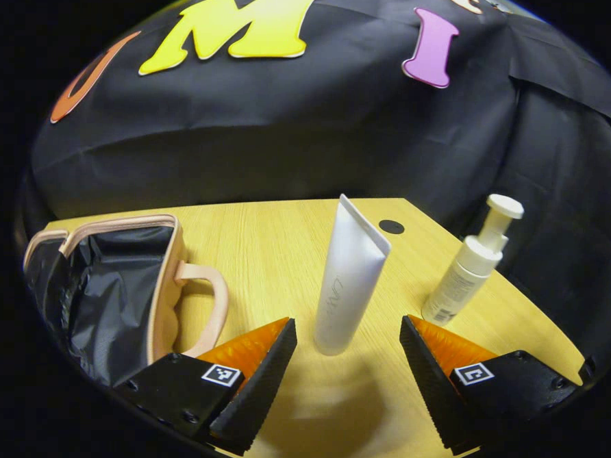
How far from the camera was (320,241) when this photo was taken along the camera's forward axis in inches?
14.04

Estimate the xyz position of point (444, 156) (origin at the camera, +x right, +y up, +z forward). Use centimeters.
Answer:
(37.3, 23.6, 48.1)

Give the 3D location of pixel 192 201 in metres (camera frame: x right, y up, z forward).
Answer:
(-0.246, 0.065, 0.420)

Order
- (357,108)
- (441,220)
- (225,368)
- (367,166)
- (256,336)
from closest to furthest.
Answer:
1. (225,368)
2. (256,336)
3. (357,108)
4. (367,166)
5. (441,220)

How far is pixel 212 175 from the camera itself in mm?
399

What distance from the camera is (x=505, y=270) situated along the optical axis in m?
0.53

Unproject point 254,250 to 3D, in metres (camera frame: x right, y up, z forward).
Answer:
(-0.080, -0.037, 0.329)

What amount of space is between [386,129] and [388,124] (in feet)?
0.05

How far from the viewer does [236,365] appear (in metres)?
0.08

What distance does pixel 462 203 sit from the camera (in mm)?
584

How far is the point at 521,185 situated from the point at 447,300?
0.59m

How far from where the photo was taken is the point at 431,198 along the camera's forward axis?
556 millimetres

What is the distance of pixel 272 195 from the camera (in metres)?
0.46

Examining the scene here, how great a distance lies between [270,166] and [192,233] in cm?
20.9

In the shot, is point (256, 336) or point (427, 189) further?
point (427, 189)

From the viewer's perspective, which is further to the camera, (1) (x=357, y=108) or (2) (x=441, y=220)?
(2) (x=441, y=220)

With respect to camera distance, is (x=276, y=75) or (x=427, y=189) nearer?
(x=276, y=75)

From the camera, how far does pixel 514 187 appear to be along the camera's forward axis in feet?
1.39

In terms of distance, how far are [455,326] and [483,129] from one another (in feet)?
2.21

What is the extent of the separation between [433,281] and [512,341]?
0.18 meters

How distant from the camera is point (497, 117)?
16.19 inches

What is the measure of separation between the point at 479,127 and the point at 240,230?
2.416 feet

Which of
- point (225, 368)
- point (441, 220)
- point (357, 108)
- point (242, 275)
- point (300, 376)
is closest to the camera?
point (225, 368)
